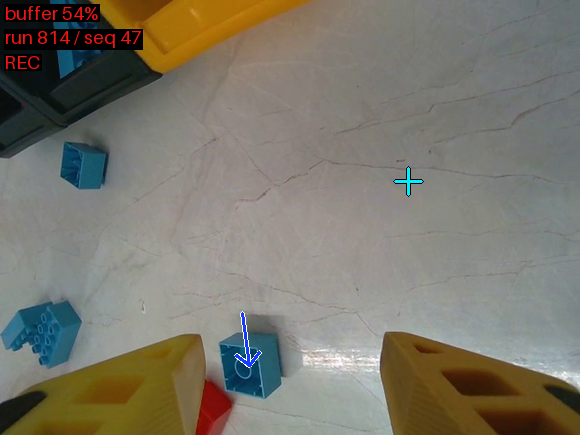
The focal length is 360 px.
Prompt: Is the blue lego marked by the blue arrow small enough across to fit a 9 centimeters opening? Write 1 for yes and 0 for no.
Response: 1

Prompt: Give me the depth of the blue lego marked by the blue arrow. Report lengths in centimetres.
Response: It's about 21.5 centimeters away.

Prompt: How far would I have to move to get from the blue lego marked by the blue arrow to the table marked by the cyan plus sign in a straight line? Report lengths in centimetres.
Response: 14.1 centimeters or so.

